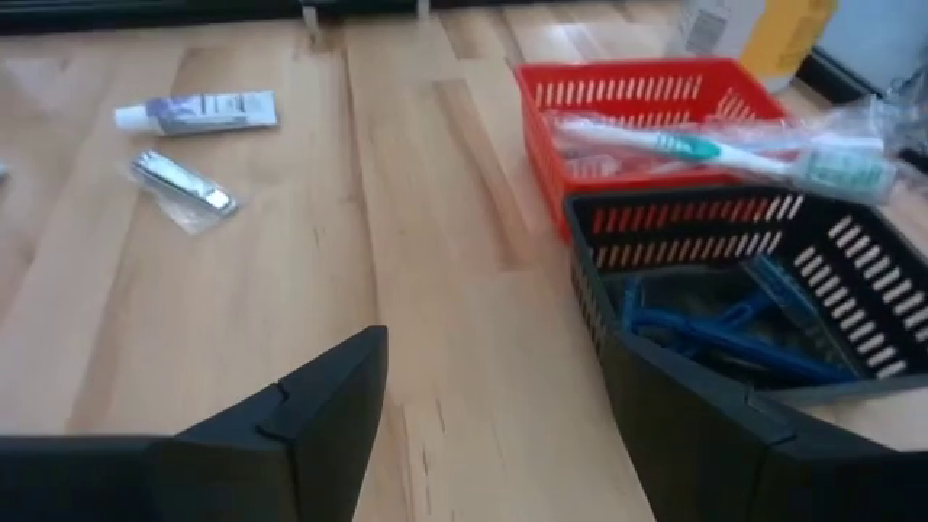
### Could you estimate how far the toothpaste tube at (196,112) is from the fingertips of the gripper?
Distance from the fingertips to the toothpaste tube at (196,112): 31.0 cm.

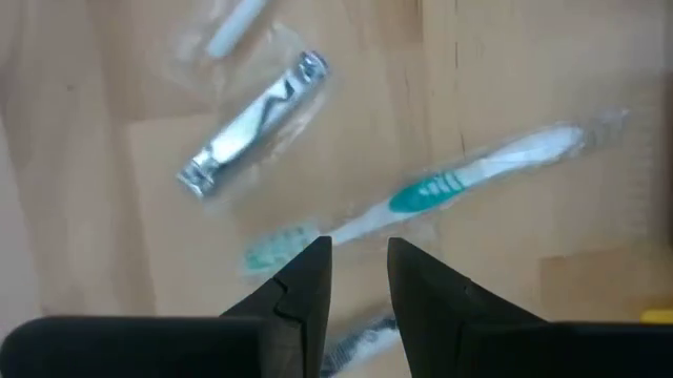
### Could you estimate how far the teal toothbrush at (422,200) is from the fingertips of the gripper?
Distance from the fingertips to the teal toothbrush at (422,200): 4.9 cm.

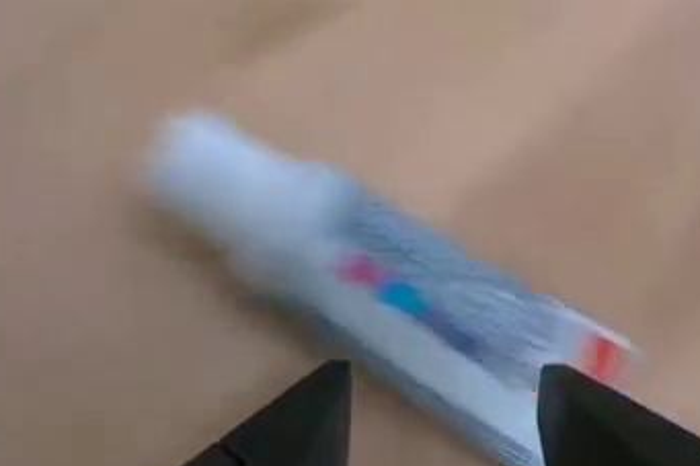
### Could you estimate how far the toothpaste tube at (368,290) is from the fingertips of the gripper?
Distance from the fingertips to the toothpaste tube at (368,290): 2.2 cm.

